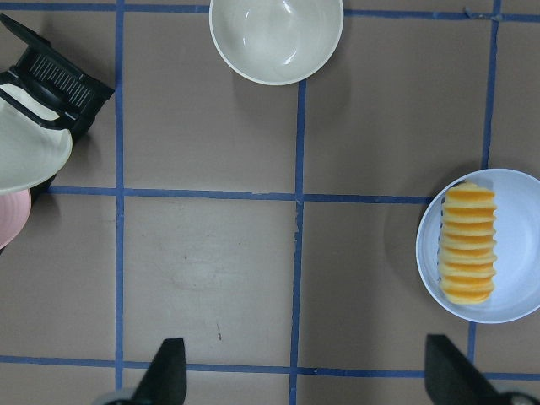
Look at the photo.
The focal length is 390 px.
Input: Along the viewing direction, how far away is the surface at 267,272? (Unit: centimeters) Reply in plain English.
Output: The distance from the camera to the surface at 267,272 is 52.5 cm.
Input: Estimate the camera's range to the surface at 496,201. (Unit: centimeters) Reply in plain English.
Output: The camera sees the surface at 496,201 at a depth of 51.4 cm.
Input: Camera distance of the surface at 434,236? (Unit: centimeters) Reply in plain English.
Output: Seen from the camera, the surface at 434,236 lies at a depth of 51.5 cm.
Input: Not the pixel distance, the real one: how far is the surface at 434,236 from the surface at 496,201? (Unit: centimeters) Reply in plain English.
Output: Measured point to point, the surface at 434,236 and the surface at 496,201 are 9.3 cm apart.
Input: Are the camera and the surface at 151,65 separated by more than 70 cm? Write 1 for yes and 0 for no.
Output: 0
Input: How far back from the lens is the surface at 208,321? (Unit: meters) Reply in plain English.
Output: The distance between the lens and the surface at 208,321 is 0.531 m.
